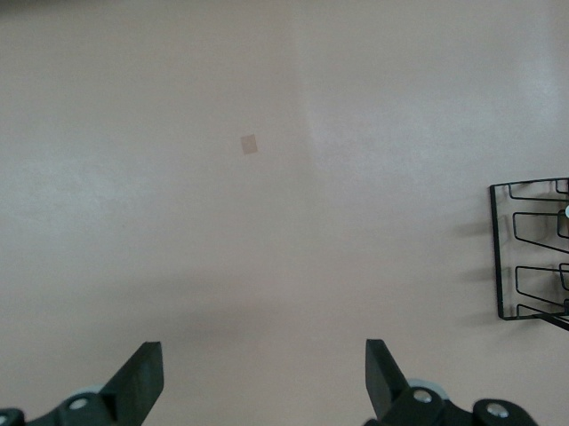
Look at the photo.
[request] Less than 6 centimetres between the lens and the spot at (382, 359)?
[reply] no
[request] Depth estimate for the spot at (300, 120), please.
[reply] The camera is separated from the spot at (300, 120) by 56.5 centimetres.
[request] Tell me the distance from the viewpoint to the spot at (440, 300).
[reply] The camera is separated from the spot at (440, 300) by 57.1 centimetres.
